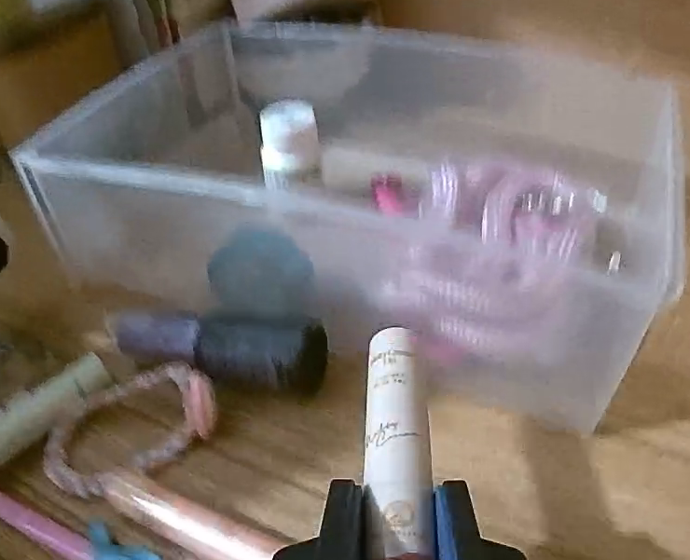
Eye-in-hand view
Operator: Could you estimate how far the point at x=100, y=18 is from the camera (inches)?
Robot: ~11.7 in
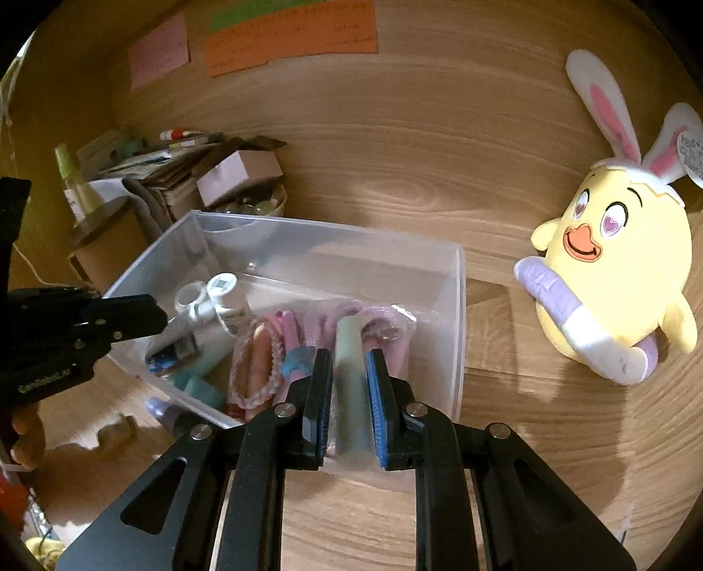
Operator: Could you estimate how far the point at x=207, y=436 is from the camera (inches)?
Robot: ~2.4 in
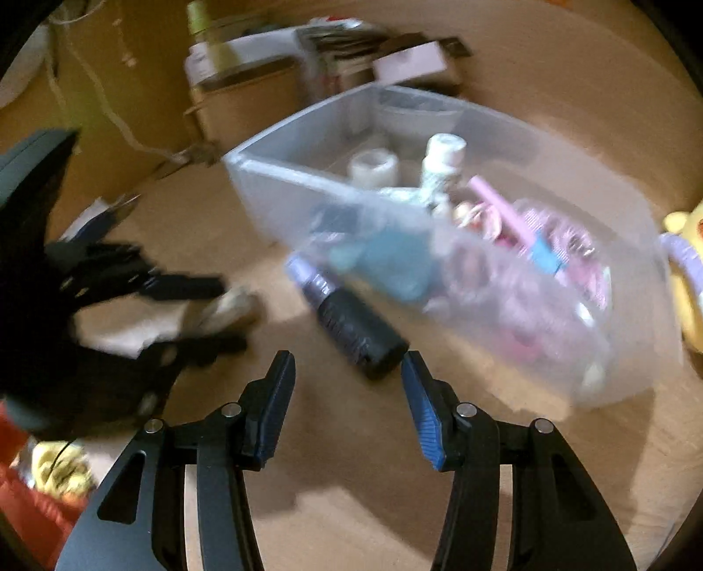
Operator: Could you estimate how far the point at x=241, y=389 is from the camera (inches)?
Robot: ~5.3 in
